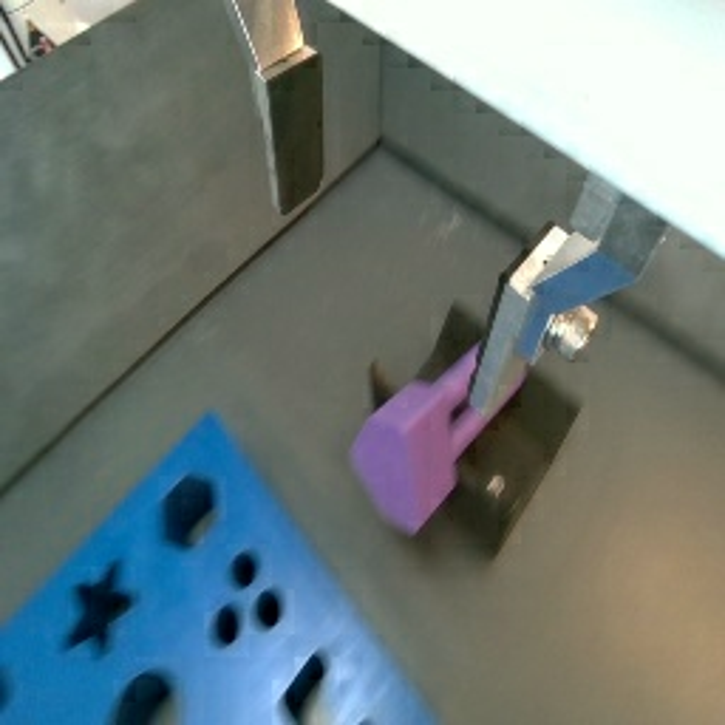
From where the picture was taken, the spot at pixel column 143, row 227 is about 43 cm away.
Relative to the camera, the spot at pixel column 264, row 69 sits at a depth of 14 cm.
From the camera's viewpoint, the closer of the spot at pixel column 542, row 426 and the spot at pixel column 383, row 168 is the spot at pixel column 542, row 426.
The spot at pixel column 375, row 284 sits 45 cm from the camera.
